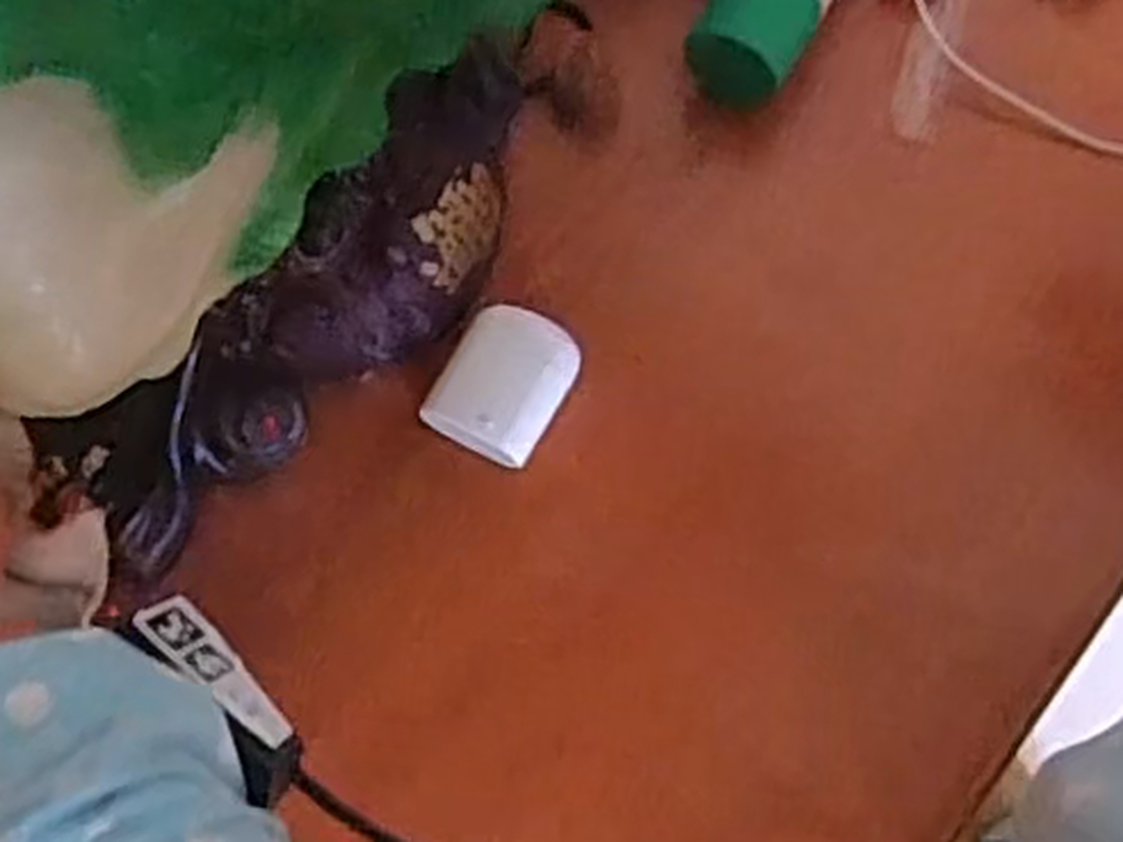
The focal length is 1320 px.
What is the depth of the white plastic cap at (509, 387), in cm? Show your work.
Opposite edges: (545, 316), (464, 450)
Real size ≈ 6.9 cm
Size in pixels = √((545 − 464)² + (450 − 316)²) = 157 px
Depth = focal length × real size ÷ size in pixels = 1320 × 6.9 ÷ 157 = 58.0 cm
